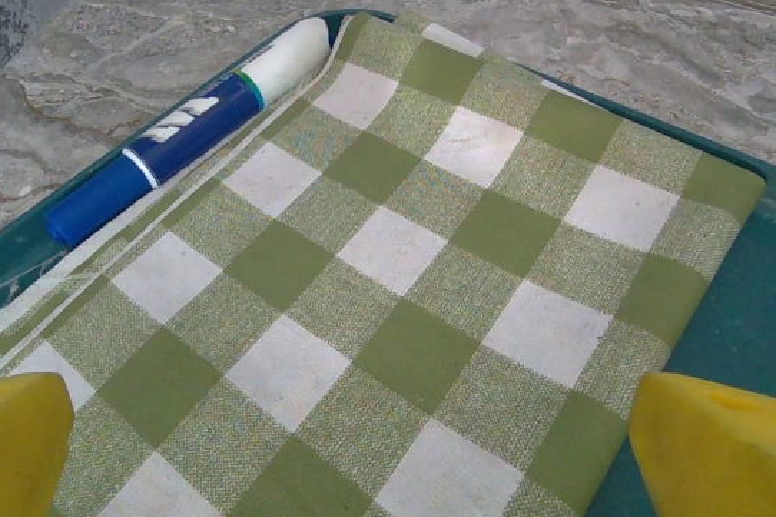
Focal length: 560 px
Can you tell me which way the gripper should slide sideways to avoid the green checked cloth near [448, 279]?

left

Moving right, would the gripper be retreating from the teal tray near [720, 335]?

no

Would the gripper's fingertips be short of the teal tray near [720, 335] after a 9 cm push forward?

no

